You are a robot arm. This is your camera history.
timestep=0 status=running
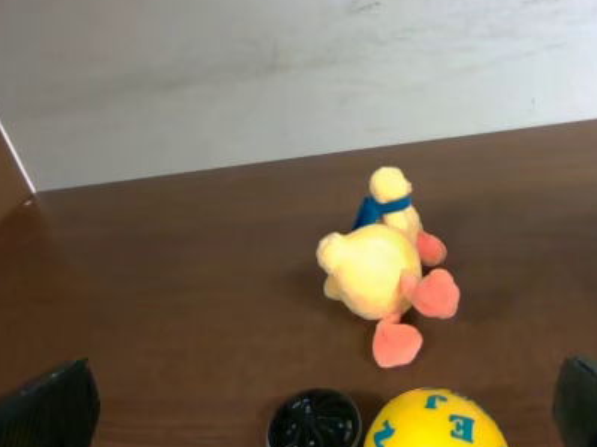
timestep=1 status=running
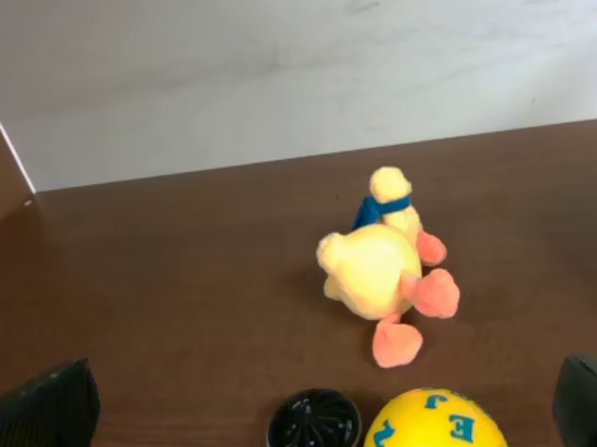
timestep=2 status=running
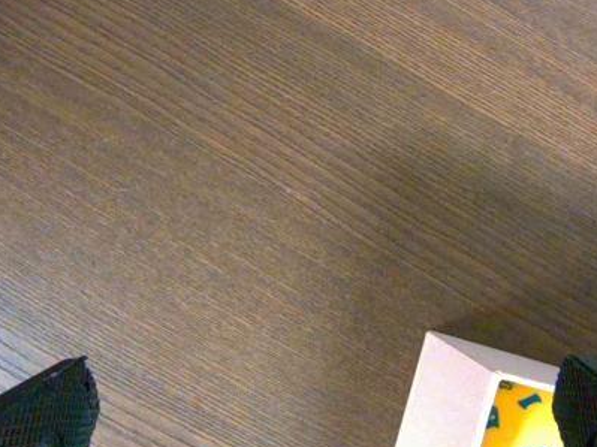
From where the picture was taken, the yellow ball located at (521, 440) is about 22.2 cm away.
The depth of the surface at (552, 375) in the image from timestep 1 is 27.8 cm.
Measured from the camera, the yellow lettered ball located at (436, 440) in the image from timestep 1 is 20.7 cm away.
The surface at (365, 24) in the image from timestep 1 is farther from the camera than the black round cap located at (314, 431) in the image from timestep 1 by 29.5 cm.
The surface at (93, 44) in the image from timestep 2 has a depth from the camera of 29.9 cm.
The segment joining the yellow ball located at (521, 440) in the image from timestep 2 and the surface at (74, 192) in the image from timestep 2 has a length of 27.3 cm.
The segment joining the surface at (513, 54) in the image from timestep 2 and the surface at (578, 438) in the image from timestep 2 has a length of 26.6 cm.
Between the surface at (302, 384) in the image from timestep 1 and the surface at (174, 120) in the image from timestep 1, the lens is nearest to the surface at (302, 384) in the image from timestep 1.
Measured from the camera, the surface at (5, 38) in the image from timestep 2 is 30.1 cm away.
